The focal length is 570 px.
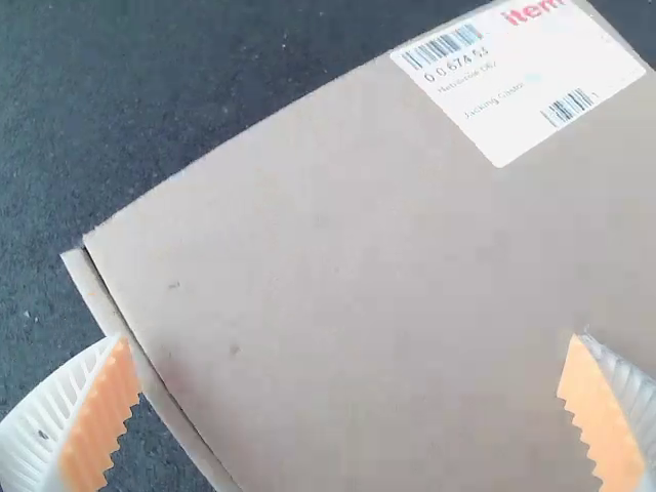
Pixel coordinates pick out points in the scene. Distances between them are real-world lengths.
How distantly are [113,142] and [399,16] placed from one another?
0.149m

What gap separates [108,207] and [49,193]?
0.033 meters

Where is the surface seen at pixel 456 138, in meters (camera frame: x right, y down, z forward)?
(0.030, -0.034, 0.159)

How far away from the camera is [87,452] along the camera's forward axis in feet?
0.312

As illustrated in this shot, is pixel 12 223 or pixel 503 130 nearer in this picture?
pixel 503 130

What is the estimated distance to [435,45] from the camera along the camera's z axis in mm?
172

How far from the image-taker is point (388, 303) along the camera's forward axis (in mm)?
134

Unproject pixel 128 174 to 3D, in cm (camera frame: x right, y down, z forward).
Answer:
(-9.6, -3.5, 22.3)

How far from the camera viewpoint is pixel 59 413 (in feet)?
0.310

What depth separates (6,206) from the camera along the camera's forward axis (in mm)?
215

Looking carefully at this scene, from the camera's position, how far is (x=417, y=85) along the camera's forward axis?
0.546ft

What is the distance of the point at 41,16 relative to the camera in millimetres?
247

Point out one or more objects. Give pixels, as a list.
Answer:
- white label (523, 77)

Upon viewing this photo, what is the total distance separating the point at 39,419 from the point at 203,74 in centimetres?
18.8

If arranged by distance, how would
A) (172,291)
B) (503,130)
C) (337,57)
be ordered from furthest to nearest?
(337,57) > (503,130) > (172,291)

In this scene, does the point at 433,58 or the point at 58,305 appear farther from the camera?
the point at 58,305

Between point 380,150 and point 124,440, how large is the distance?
5.69 inches

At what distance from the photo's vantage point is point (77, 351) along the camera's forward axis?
0.657 feet
